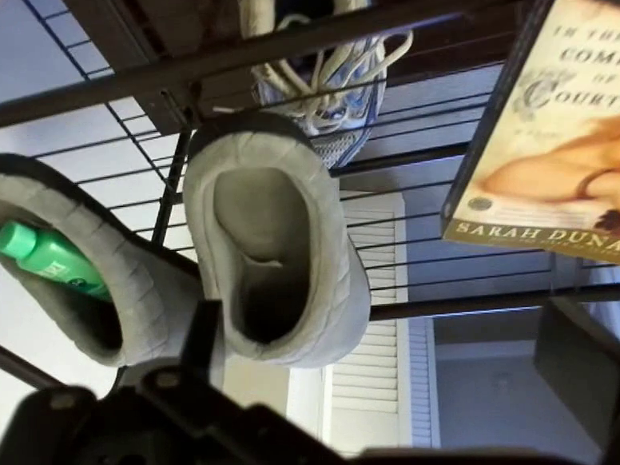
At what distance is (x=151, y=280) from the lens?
1.353ft

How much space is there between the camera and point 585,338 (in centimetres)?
13.9

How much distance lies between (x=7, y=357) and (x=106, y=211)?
0.132m

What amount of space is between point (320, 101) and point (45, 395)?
29.9cm

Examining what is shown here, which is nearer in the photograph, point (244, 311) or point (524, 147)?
point (524, 147)

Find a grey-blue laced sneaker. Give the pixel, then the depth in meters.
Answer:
(340, 101), 0.383 meters

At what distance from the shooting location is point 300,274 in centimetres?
39.8

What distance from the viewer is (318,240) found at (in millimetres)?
348

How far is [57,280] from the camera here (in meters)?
0.391

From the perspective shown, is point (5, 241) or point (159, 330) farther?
point (159, 330)

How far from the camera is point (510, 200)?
1.128ft

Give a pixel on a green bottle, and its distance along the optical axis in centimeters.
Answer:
(56, 262), 37.3 centimeters

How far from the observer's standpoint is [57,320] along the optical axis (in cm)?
41.3

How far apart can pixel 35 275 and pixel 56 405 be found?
330 mm

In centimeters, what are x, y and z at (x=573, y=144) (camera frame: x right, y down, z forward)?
(13.3, -4.5, 30.9)

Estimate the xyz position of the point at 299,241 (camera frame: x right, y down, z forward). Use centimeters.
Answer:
(-0.7, 0.6, 37.5)

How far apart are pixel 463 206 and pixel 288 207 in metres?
0.103

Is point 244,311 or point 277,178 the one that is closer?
point 277,178

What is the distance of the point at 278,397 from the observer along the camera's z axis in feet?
4.548
